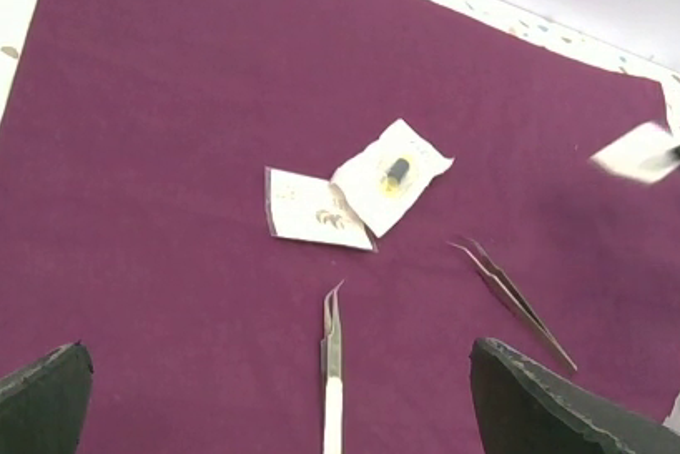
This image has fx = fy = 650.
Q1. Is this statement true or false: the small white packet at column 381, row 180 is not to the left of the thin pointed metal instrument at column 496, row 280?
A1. False.

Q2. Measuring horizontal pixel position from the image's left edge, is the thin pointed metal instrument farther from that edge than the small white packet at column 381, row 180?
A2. Yes.

